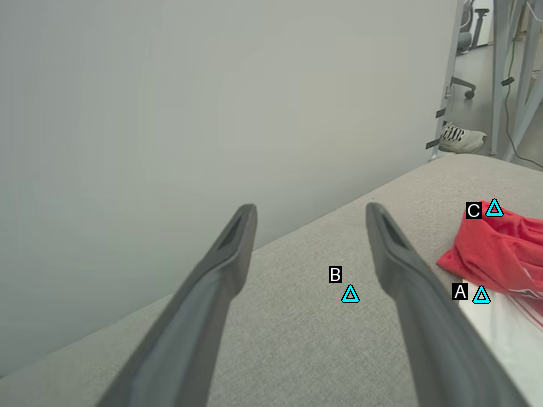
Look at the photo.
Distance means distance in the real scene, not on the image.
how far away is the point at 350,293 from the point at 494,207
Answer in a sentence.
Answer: The distance of the point at 494,207 from the point at 350,293 is about 0.219 meters.
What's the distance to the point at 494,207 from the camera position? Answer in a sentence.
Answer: From the lens, the point at 494,207 is about 0.323 meters away.
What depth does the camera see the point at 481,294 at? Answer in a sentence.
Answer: The distance between the lens and the point at 481,294 is 0.275 meters.
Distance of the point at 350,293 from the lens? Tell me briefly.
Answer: The depth of the point at 350,293 is 0.312 meters.
